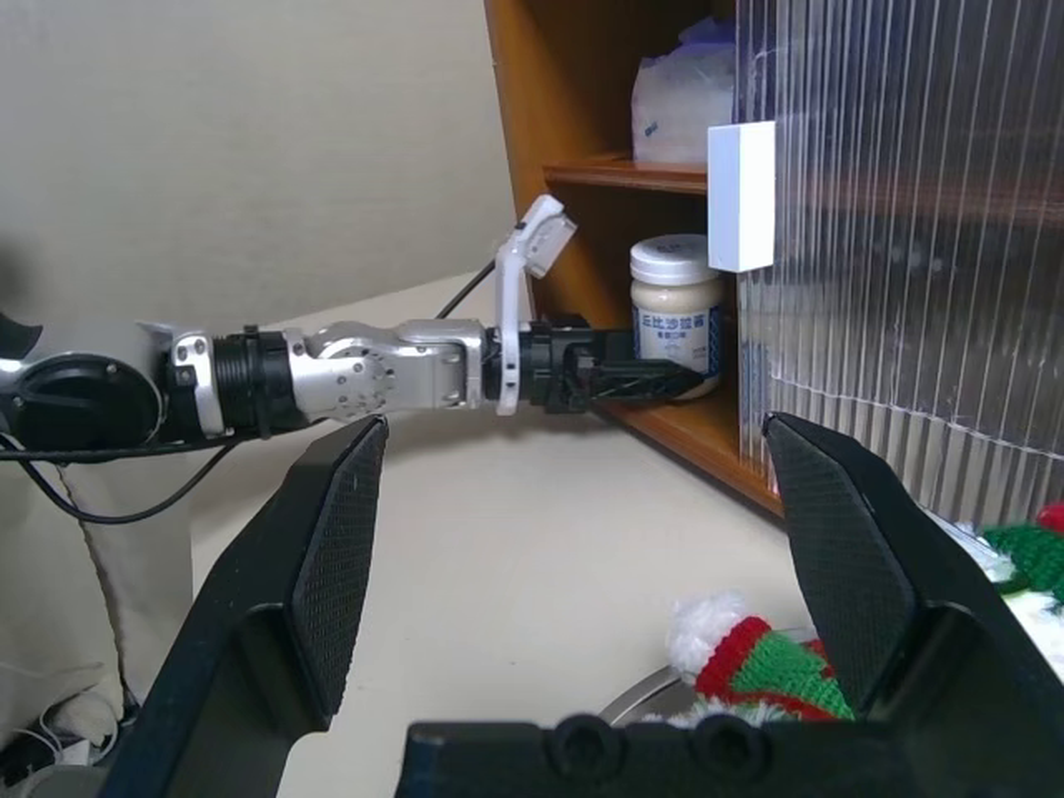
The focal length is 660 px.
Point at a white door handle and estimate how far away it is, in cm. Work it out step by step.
Pixel: (743, 195)
Edges: (741, 123), (741, 271)
Apparent size = 271 - 123 = 148 px
Physical size: about 5.7 cm
Depth = focal length * physical size / apparent size = 660 * 5.7 / 148 = 25.4 cm
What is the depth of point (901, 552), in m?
0.072
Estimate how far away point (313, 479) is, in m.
0.084
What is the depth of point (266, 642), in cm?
6.8
